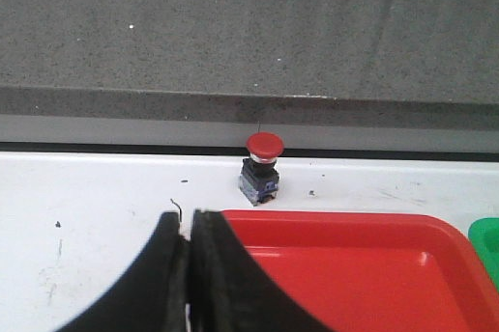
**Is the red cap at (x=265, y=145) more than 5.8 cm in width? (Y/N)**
N

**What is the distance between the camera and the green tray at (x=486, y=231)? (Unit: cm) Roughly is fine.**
47 cm

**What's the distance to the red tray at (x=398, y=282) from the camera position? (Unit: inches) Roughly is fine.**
18 in

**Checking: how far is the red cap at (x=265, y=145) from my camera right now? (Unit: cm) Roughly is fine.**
49 cm

